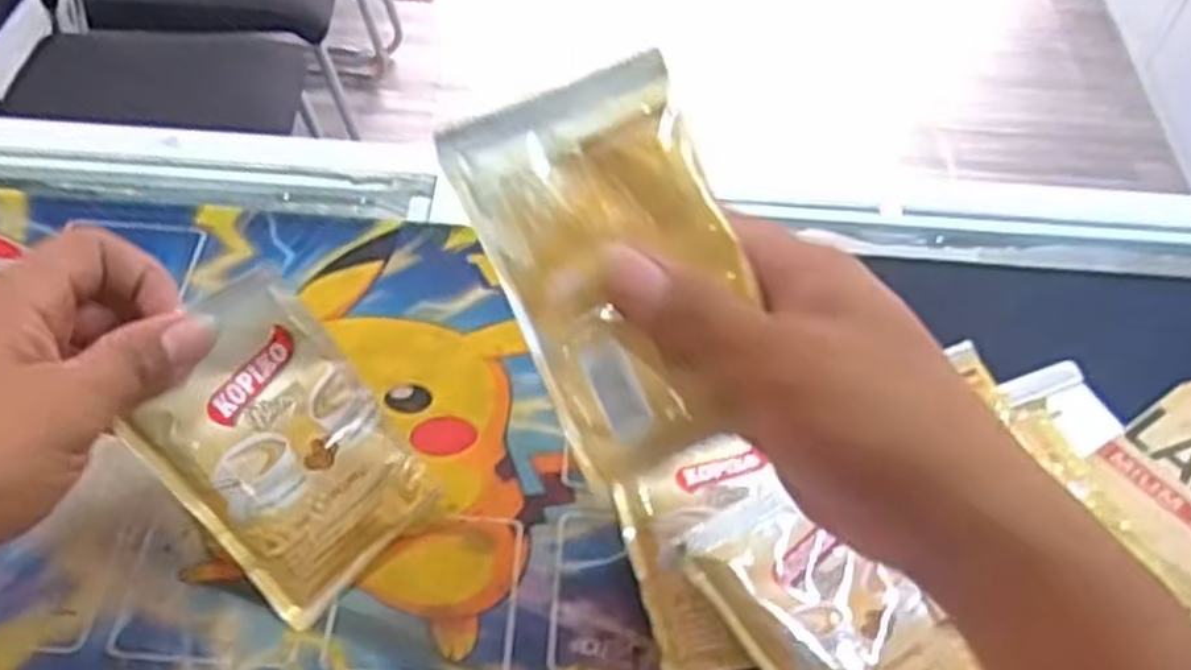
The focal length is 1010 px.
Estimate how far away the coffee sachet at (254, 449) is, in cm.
39.9
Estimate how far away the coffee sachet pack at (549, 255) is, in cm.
32.7
